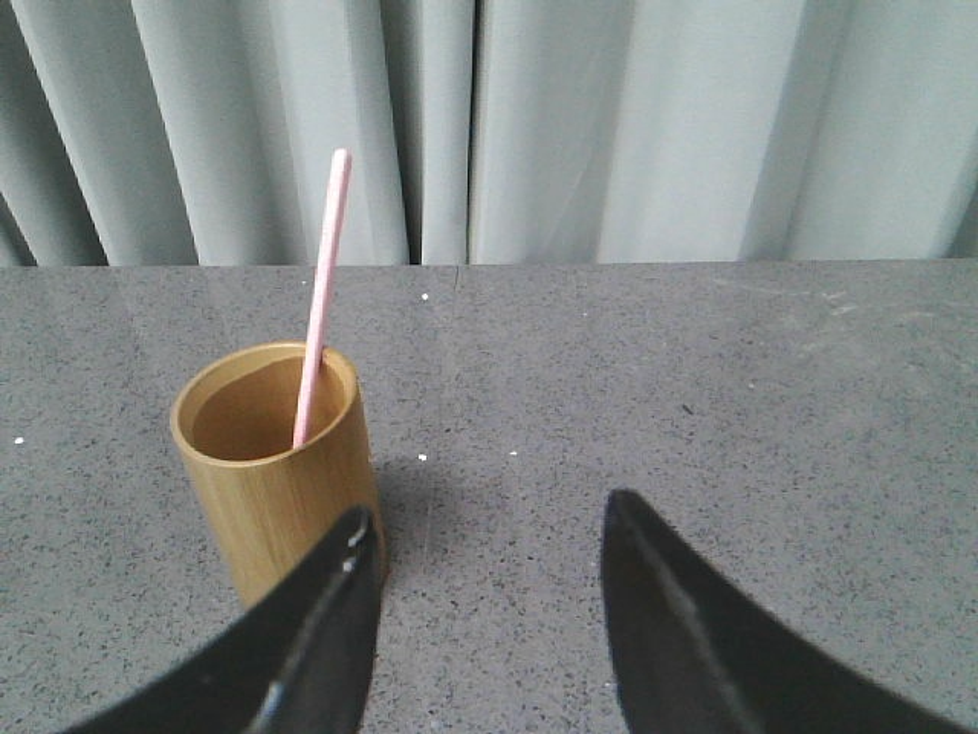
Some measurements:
> What's the planar correction from the current tool axis to the pale pink chopstick?
0.071 m left, 0.019 m up
> Forward gap along the gripper's axis between gripper tips and the bamboo holder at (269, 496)?
Roughly 0.169 m
> Which way should I jog the tool to line it up with the bamboo holder, left or right?
Left
> Tell me how much farther the gripper must advance to line up with the pale pink chopstick.
Roughly 0.249 m
